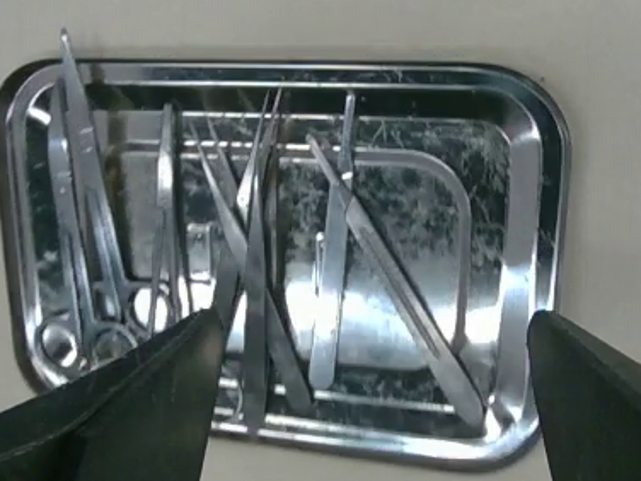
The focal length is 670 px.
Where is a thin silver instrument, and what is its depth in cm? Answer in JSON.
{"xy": [452, 377], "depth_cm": 27.6}
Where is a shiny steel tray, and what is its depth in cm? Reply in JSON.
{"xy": [459, 144], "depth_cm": 25.7}
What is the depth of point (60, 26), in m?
0.284
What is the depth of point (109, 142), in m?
0.289
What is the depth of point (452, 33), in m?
0.249
